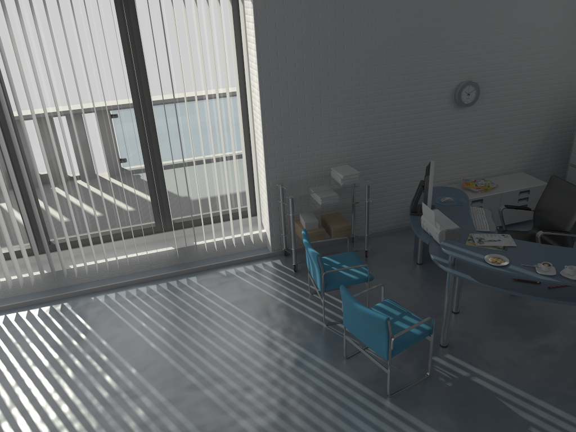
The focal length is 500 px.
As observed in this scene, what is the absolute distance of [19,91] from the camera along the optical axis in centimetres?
462

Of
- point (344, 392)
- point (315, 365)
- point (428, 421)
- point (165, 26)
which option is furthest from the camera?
point (165, 26)

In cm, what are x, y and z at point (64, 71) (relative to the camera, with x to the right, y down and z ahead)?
(-209, -135, 466)

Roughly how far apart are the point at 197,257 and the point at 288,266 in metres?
1.02

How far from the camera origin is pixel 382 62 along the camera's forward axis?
4952mm

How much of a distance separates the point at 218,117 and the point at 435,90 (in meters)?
2.30

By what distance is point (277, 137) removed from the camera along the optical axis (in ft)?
16.2

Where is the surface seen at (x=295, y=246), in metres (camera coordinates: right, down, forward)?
(0.08, 0.30, 4.97)

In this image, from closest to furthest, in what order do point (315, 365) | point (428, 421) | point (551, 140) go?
point (428, 421) < point (315, 365) < point (551, 140)

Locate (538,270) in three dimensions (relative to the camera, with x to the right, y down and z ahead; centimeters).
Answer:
(164, 36, 326)

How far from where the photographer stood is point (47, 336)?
4.37 meters

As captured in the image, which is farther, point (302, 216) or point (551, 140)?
point (551, 140)

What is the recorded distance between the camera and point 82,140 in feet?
16.3

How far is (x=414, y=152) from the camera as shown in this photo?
5485mm

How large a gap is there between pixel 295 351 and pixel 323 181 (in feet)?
5.85

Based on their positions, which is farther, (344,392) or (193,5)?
(193,5)

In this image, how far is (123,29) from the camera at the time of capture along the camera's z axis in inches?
181

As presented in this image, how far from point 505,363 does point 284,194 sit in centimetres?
258

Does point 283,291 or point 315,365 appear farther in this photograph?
point 283,291

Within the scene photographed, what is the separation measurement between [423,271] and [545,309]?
113 centimetres

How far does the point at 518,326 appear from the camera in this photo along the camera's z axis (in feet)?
13.7

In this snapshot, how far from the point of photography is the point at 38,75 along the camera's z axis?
461 centimetres

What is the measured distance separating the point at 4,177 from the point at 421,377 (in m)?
4.24
